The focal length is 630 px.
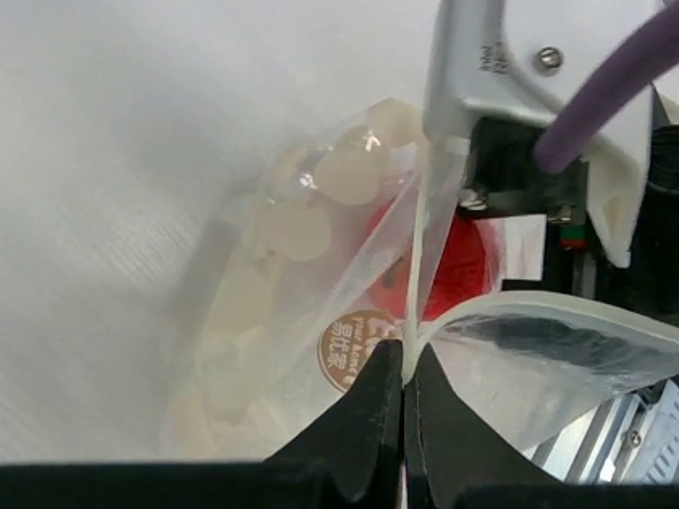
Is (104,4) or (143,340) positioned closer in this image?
(143,340)

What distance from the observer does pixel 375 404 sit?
0.102 m

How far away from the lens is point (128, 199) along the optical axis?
280 millimetres

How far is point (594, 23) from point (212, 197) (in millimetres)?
209

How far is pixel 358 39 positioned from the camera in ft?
1.209

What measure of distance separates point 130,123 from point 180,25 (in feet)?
0.195

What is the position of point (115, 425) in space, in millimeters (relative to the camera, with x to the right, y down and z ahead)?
(-88, 68, 256)

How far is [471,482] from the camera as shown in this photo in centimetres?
7.1

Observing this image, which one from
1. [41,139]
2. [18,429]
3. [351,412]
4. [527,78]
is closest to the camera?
[351,412]

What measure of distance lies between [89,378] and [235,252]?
8.3cm

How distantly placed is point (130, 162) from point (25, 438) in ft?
0.391

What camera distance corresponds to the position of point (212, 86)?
0.313 meters

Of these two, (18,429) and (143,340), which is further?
(143,340)

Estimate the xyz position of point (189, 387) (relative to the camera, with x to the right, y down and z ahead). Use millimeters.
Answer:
(-63, 57, 274)

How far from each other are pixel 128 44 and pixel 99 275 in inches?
4.24

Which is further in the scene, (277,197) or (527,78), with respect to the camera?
(277,197)

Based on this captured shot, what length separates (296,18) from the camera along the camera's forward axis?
1.145ft

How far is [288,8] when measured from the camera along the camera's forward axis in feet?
1.141

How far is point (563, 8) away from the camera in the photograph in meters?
0.123

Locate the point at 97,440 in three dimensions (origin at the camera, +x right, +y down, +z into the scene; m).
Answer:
(-0.093, 0.072, 0.251)

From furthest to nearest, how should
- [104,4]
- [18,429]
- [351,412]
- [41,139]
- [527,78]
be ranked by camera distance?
[104,4] → [41,139] → [18,429] → [527,78] → [351,412]

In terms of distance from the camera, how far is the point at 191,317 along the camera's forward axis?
0.281 meters

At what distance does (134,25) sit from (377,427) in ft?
0.867
